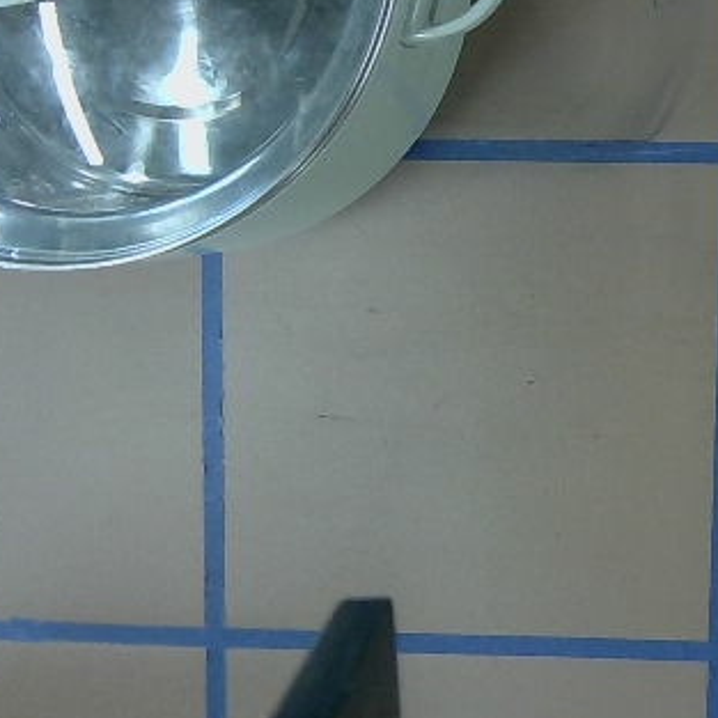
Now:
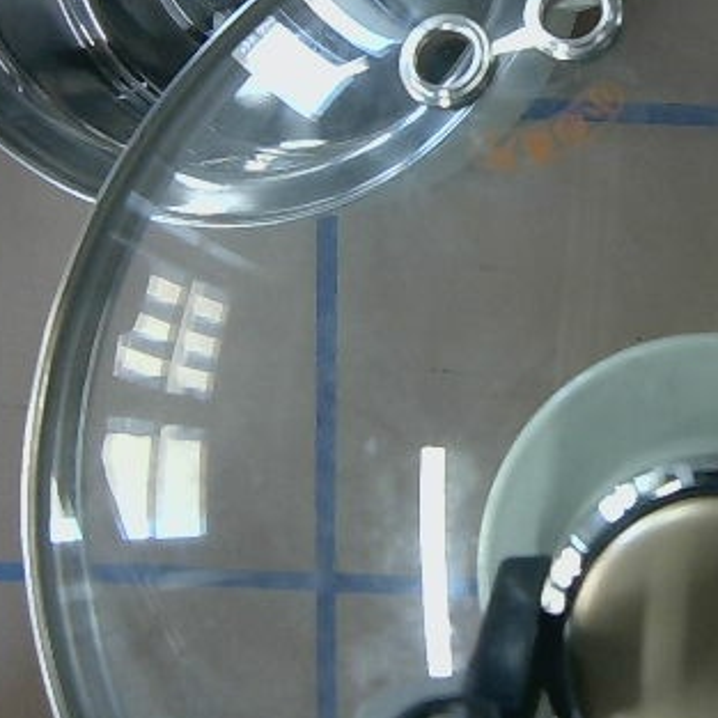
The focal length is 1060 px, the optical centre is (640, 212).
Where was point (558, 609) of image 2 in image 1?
moved
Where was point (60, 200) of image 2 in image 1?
out of view
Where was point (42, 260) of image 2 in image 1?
out of view
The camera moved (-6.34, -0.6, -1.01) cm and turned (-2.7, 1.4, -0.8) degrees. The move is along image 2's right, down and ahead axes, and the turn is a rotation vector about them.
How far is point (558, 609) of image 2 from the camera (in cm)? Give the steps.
In image 1: it moved, so can't triangulate
Depth: about 13.4 cm
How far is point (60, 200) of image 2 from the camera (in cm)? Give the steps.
In image 1: out of view, so can't triangulate
Depth: about 50.4 cm
